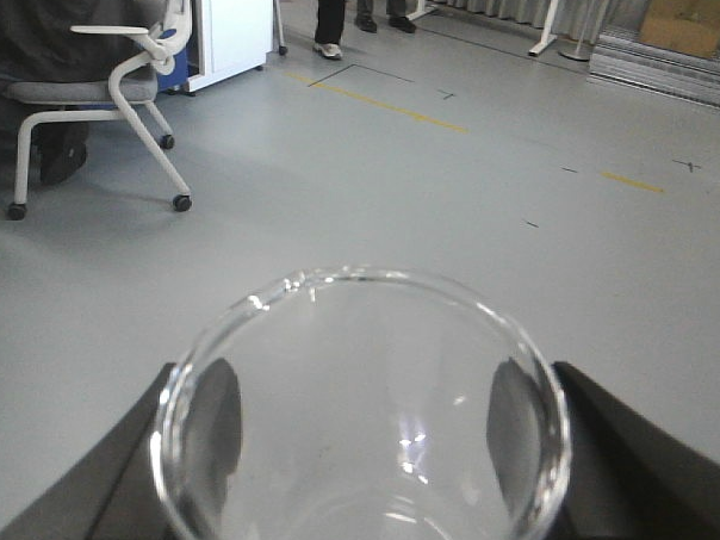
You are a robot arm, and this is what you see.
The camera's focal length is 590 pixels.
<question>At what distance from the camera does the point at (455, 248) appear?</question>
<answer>2102 millimetres.</answer>
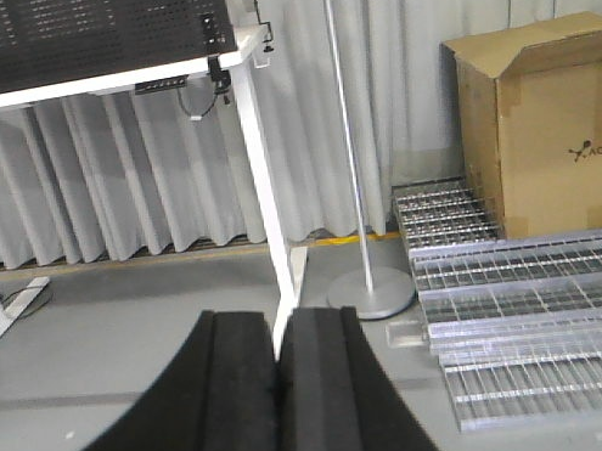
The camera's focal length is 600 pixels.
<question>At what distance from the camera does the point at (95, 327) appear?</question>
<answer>2042 millimetres.</answer>
